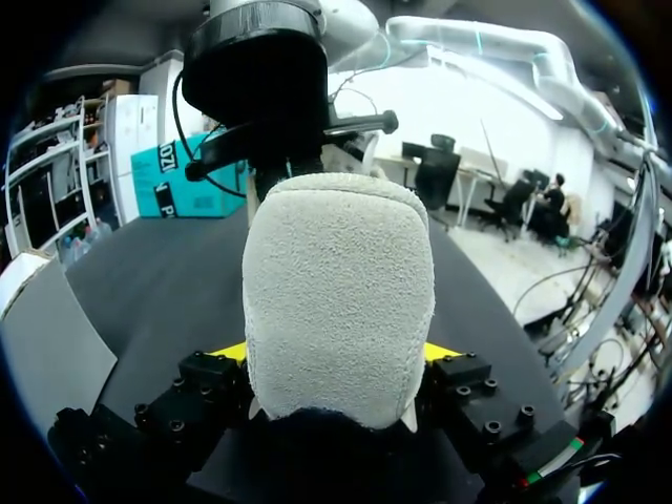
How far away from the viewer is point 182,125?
2337 millimetres

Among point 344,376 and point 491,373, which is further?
point 491,373

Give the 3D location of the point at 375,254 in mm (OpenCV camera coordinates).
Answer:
(10, -1, 60)

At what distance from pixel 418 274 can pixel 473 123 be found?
3.863 m

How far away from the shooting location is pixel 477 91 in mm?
2232

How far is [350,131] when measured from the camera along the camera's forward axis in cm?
12.6

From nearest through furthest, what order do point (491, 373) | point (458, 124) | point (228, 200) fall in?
point (491, 373)
point (228, 200)
point (458, 124)

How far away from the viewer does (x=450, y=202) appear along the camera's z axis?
128.11 inches

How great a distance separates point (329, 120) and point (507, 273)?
230.8 cm

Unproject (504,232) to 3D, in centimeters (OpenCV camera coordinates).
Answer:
(231.6, -35.8, 243.3)

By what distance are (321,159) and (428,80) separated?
356.1 cm

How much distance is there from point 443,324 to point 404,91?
337.2 centimetres

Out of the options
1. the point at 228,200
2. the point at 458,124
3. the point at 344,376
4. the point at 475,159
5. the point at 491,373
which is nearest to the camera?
the point at 344,376

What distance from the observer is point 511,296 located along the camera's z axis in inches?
54.66

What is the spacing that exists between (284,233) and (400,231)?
0.033 meters

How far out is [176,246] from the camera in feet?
0.872

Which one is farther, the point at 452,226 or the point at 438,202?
the point at 452,226

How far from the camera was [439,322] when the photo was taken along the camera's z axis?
0.176 meters

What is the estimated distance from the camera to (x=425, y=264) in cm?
6.1

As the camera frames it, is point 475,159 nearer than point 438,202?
No

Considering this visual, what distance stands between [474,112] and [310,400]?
3.954 m

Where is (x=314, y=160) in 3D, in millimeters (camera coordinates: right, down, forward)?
(-15, -62, 131)

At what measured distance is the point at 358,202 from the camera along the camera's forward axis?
2.44 inches
